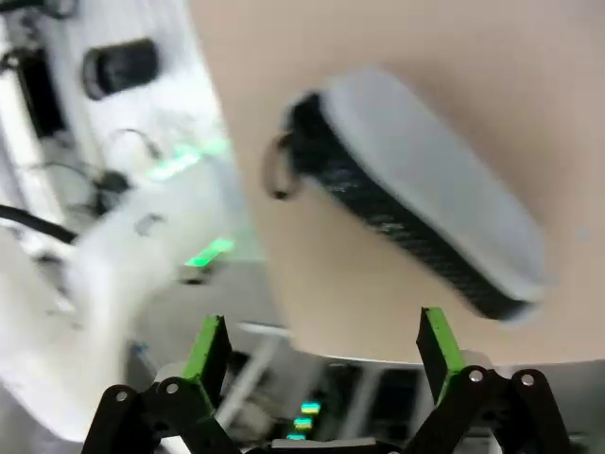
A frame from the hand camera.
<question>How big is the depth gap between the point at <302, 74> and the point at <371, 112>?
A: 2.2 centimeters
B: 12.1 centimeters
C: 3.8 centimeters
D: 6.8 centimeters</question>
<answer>D</answer>
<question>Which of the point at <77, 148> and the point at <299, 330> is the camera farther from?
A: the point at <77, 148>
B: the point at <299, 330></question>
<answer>A</answer>
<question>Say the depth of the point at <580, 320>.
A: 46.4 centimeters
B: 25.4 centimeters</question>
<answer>B</answer>
